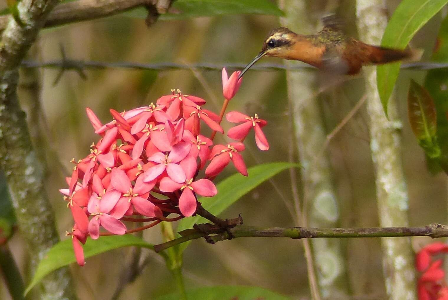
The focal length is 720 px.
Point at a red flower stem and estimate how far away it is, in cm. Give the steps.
Pixel: (134, 229)
Opposite edges: (100, 235), (161, 221)
Apparent size = √((161 - 100)² + (235 - 221)²) = 63 px
Physical size ≈ 3.2 cm
Distance from the camera = focal length · physical size / apparent size = 720 · 3.2 / 63 = 36.6 cm
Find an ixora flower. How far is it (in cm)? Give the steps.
Pixel: (152, 165)
Opposite edges: (67, 234), (235, 112)
Apparent size = √((235 - 67)² + (234 - 112)²) = 208 px
Physical size ≈ 10.4 cm
Distance from the camera = focal length · physical size / apparent size = 720 · 10.4 / 208 = 36.0 cm
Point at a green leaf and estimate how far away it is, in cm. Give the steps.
Pixel: (89, 250)
Opposite edges: (25, 289), (142, 239)
Apparent size = √((142 - 25)² + (289 - 239)²) = 127 px
Physical size ≈ 7.9 cm
Distance from the camera = focal length · physical size / apparent size = 720 · 7.9 / 127 = 44.8 cm
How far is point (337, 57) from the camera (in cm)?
50.7
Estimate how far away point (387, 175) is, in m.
0.515
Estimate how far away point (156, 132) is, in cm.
35.9
